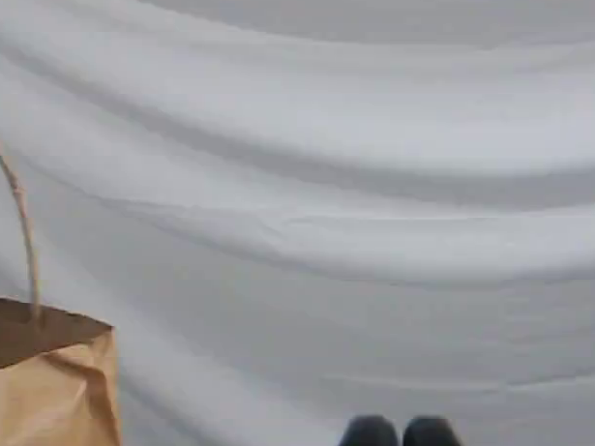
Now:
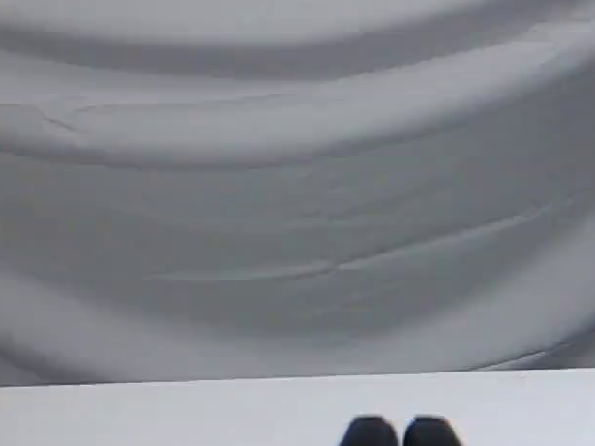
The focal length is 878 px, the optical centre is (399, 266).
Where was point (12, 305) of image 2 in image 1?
[205, 386]
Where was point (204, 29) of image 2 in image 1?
[411, 156]
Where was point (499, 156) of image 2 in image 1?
out of view
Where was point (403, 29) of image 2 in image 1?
out of view
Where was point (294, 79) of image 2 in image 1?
[489, 208]
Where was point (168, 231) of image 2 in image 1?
[353, 336]
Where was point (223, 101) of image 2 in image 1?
[420, 222]
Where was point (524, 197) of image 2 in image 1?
out of view
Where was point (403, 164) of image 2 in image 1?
[588, 298]
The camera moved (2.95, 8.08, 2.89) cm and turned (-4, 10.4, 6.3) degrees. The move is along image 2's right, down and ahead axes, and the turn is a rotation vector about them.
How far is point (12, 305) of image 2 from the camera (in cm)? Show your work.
Match in image 1: (205, 386)
Lens distortion: small
Corrected for the turn = (205, 386) rotated by (4, -10.4, -6.3) degrees = (44, 360)
Disparity in y = 360 - 305 = 55 px
Pixels from centre = 360 - 266 = 94 px
Depth = (focal length * move down - pixels from centre * move ahead) / disparity = (878 * 8.08 - 94 * 2.89) / 55 = (7094.24 - 271.66) / 55 = 6822.58 / 55 = 124.0 cm
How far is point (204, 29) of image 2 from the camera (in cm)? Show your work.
Match in image 1: (411, 156)
Lens distortion: small
Corrected for the turn = (411, 156) rotated by (4, -10.4, -6.3) degrees = (234, 99)
Disparity in y = 99 - 29 = 70 px
Pixels from centre = 99 - 266 = -167 px
Depth = (focal length * move down - pixels from centre * move ahead) / disparity = (878 * 8.08 - (-167) * 2.89) / 70 = (7094.24 - (-482.63)) / 70 = 7576.87 / 70 = 108.2 cm
